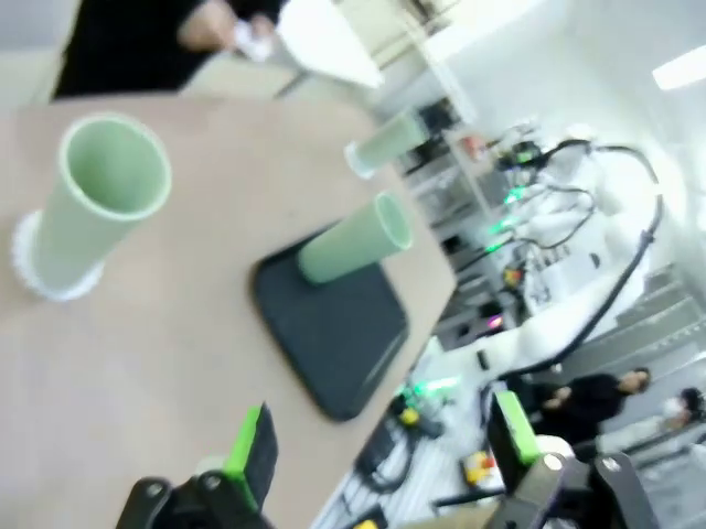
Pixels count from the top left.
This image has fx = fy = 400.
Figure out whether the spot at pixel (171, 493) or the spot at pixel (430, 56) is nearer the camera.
spot at pixel (171, 493)
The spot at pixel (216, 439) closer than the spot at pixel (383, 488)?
Yes
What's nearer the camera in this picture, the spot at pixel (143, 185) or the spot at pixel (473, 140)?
spot at pixel (143, 185)
